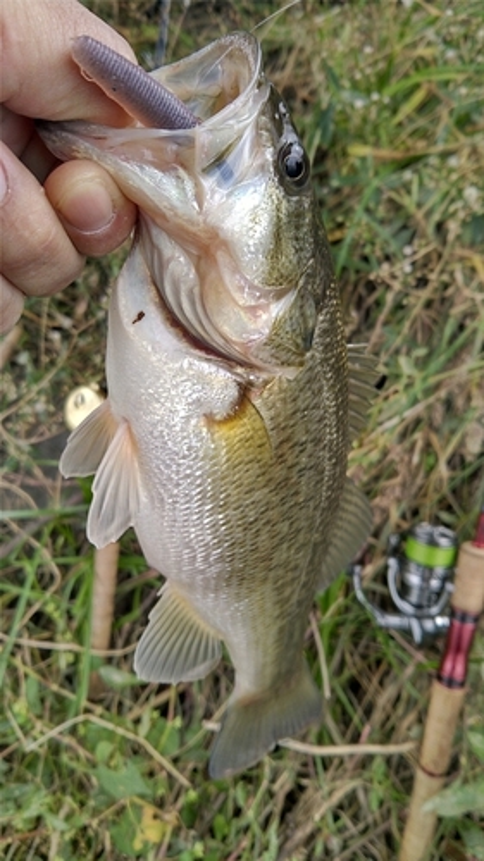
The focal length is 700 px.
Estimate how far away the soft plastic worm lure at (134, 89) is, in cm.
15.9
